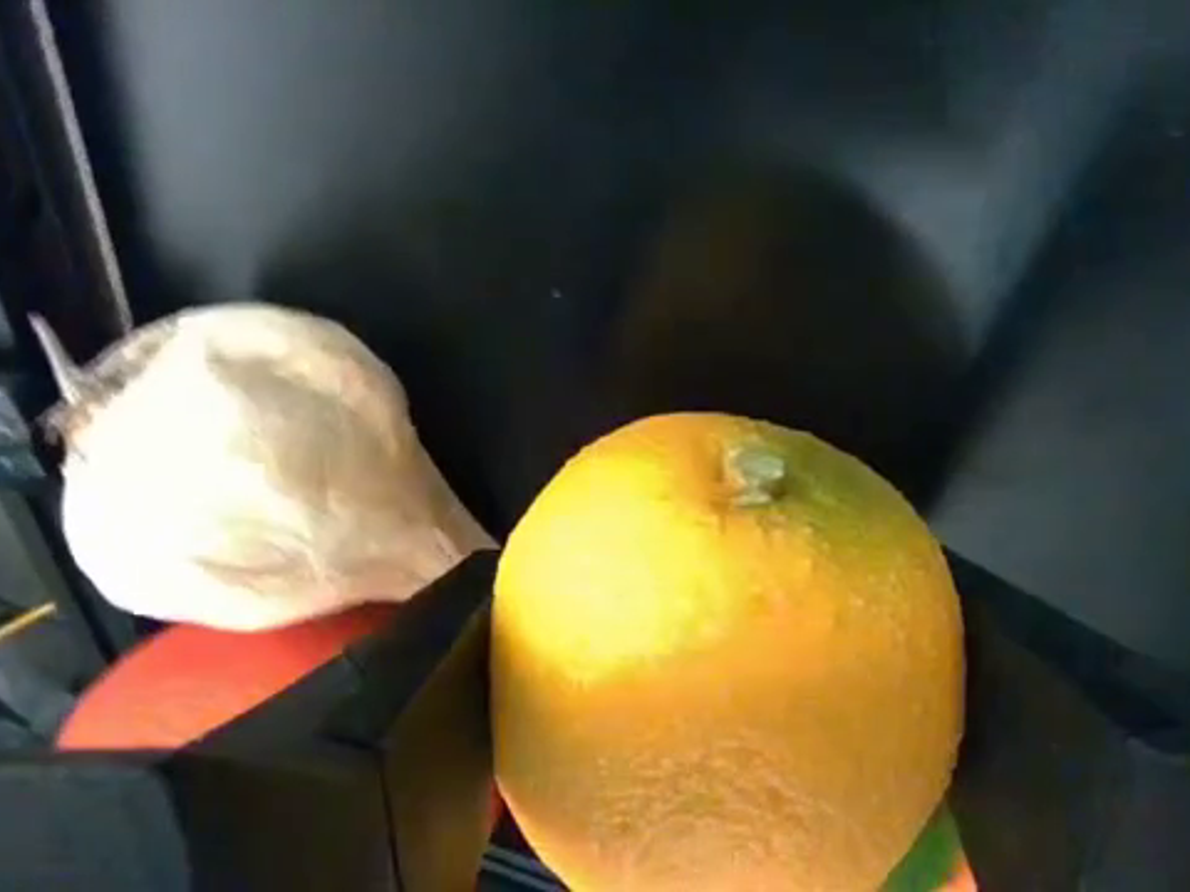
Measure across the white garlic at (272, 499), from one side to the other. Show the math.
True span ≈ 4.3 cm
Edge pixels: (244, 302), (290, 624)
Span in the image = sqrt((290 - 244)^2 + (624 - 302)^2) = 325 px
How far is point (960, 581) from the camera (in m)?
0.095
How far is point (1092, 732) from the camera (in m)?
0.066
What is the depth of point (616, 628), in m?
0.076
